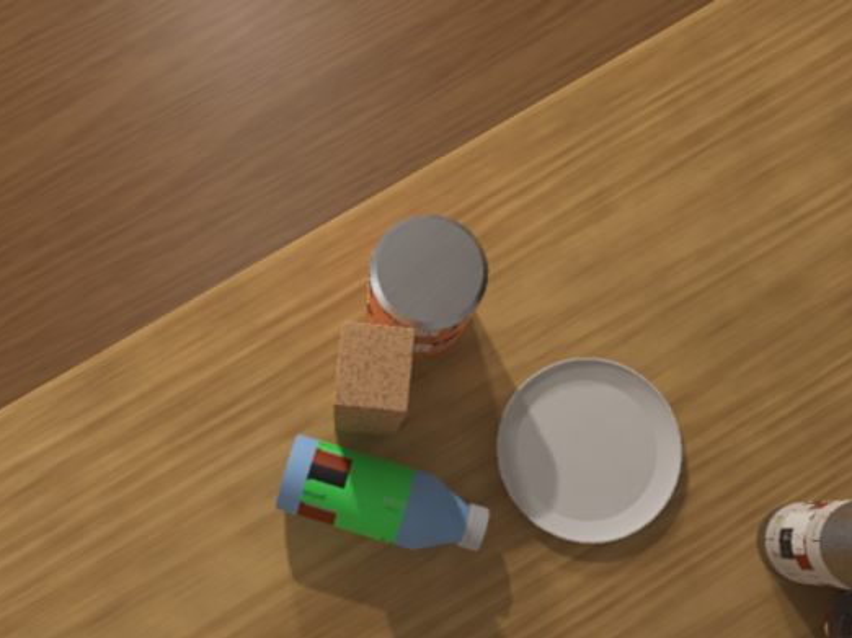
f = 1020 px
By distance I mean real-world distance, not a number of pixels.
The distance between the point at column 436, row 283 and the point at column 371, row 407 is 10 cm.
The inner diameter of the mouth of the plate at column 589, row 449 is 13 cm.
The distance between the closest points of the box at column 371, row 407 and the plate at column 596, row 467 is 7 cm.
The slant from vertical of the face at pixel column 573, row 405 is 90 degrees.
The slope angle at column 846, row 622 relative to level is 85 degrees.
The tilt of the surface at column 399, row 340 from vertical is 90 degrees.
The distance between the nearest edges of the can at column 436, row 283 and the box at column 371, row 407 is 1 cm.
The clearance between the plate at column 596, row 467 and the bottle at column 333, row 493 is 2 cm.
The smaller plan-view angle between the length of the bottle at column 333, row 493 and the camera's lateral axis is 16 degrees.
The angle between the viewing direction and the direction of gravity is 12 degrees.
